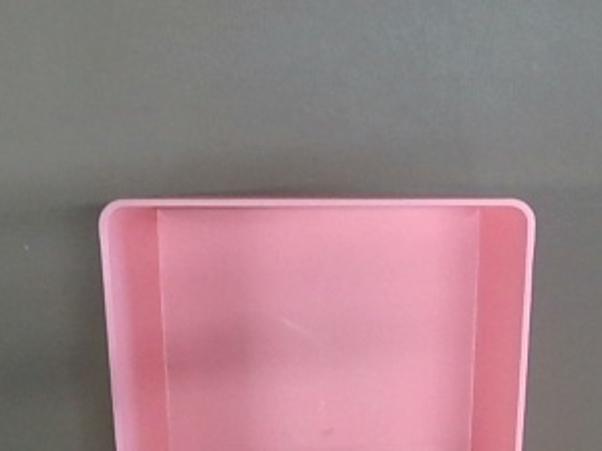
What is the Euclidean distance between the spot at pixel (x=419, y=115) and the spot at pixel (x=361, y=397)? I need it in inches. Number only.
8.0

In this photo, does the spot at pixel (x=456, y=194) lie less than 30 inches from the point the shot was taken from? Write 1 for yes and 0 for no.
1

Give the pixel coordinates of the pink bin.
(x=321, y=443)

